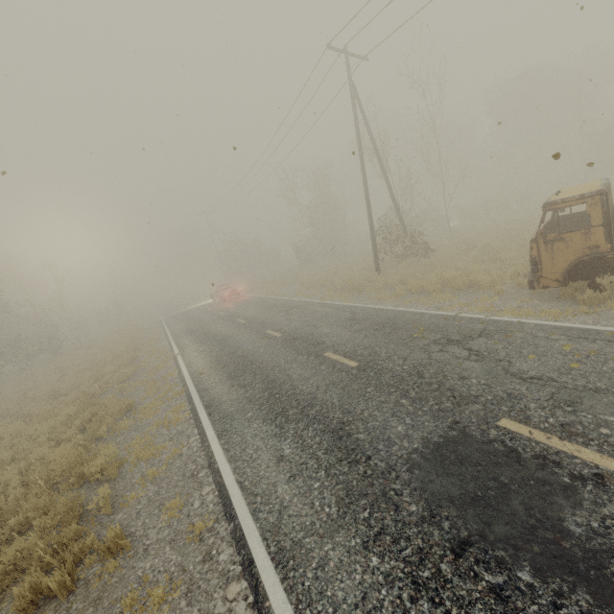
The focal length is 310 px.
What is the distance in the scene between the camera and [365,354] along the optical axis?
26.3 ft

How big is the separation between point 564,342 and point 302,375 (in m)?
5.59

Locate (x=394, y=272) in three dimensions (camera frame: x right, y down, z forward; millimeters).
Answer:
(4919, -1908, 17203)

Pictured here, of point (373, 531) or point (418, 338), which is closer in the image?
point (373, 531)

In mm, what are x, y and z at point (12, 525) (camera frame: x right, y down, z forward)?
(-5825, 4324, 6082)

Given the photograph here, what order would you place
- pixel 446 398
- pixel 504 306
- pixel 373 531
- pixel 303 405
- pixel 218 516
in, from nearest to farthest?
1. pixel 373 531
2. pixel 218 516
3. pixel 446 398
4. pixel 303 405
5. pixel 504 306

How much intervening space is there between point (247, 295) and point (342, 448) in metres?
23.0

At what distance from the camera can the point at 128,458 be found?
7254 mm

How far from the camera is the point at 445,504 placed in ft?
11.7

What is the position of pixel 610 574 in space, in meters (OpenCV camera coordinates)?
(2.53, 2.23, 2.56)

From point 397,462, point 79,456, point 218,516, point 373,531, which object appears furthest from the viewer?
point 79,456

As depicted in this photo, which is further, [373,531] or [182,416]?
[182,416]

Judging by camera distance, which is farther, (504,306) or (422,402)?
(504,306)

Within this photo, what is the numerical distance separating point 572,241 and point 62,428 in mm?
15448

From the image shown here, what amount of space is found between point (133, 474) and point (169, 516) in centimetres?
214

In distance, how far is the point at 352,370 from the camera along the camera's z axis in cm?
737

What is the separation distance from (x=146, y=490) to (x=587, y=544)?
6673 mm

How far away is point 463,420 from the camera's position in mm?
4699

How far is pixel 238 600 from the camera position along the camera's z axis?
351cm

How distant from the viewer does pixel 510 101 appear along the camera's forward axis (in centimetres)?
3272

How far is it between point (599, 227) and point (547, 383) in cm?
472
